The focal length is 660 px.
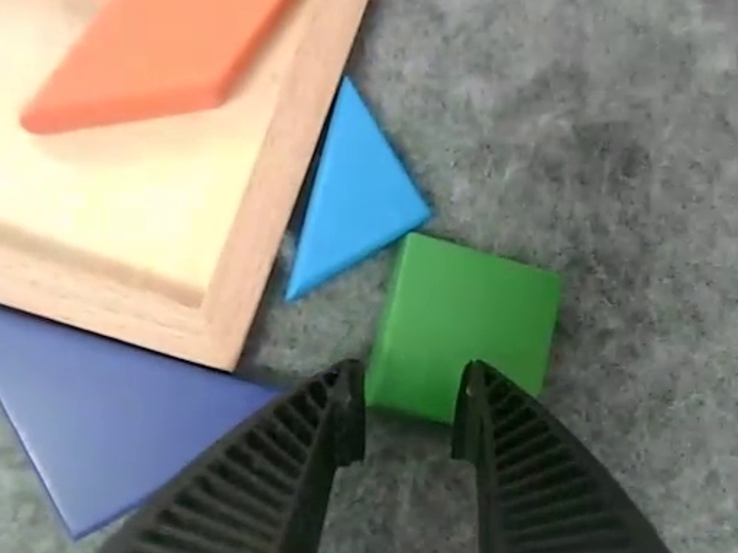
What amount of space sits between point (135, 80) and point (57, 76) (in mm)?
14

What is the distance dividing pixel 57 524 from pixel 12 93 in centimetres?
8.2

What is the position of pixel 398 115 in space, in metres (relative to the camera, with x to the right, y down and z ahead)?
(0.007, -0.036, 0.144)

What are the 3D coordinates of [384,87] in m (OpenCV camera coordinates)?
(0.003, -0.042, 0.144)

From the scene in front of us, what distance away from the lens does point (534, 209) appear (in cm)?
14.8

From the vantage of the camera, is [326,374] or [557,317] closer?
[326,374]

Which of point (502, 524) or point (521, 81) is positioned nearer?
point (502, 524)

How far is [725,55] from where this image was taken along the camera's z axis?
16.2 cm

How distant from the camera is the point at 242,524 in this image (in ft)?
0.291

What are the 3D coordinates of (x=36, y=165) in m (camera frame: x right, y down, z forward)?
(-0.063, -0.021, 0.128)

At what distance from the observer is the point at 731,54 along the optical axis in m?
0.162

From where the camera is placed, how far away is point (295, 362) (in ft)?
0.441

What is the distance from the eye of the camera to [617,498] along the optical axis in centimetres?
9.0

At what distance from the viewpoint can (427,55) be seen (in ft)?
0.482

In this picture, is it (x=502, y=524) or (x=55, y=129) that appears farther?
(x=55, y=129)

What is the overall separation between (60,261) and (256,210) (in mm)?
37

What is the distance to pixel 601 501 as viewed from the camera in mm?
90

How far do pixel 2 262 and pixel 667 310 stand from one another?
13.9cm

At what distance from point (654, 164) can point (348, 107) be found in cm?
7.5

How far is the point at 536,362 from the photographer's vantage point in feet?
0.442

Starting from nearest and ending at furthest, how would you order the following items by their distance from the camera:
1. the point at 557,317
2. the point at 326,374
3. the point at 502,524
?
1. the point at 502,524
2. the point at 326,374
3. the point at 557,317

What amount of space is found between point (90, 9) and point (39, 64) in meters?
0.015

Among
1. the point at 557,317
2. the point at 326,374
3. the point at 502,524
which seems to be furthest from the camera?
the point at 557,317
